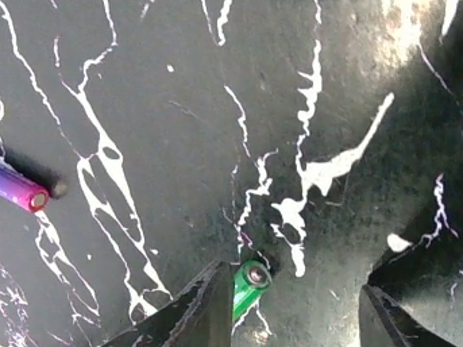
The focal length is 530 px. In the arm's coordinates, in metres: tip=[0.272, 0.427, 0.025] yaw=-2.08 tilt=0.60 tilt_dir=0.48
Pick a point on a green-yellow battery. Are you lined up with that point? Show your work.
Green-yellow battery: pixel (254, 276)
Going straight down, the gripper lands at: (313, 279)
Offset right in the image ≈ -0.017 m
Offset up in the image ≈ 0.000 m
Image right, in the arm's axes = (cos(yaw), sin(yaw)) = (cos(-2.08), sin(-2.08)) = (-0.487, -0.873)
Image up, in the arm's axes = (-sin(yaw), cos(yaw)) = (0.873, -0.487)
Move = offset right · image right + offset up · image up = -0.017 · (-0.487, -0.873) + 0.000 · (0.873, -0.487) = (0.008, 0.015) m
New position = tip + move = (0.272, 0.427) + (0.008, 0.015) = (0.280, 0.442) m
Distance to move = √(0.008² + 0.015²) = 0.017 m
Lined up (within 0.02 m)? 0.017 < 0.02, so yes
